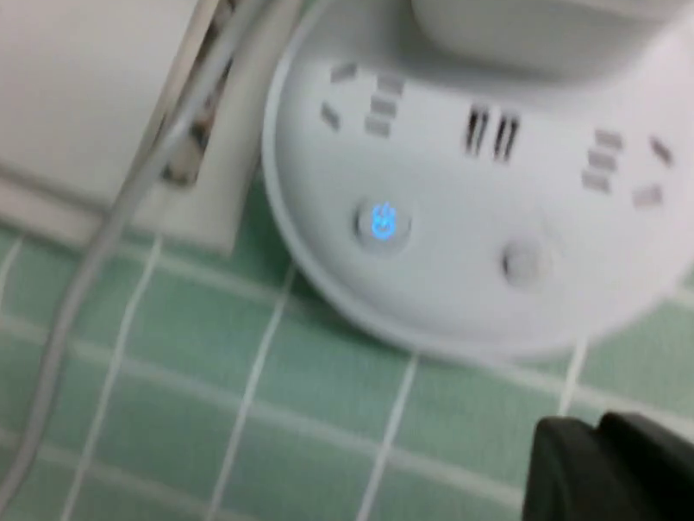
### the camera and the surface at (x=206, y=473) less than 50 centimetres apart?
yes

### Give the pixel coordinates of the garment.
garment not visible

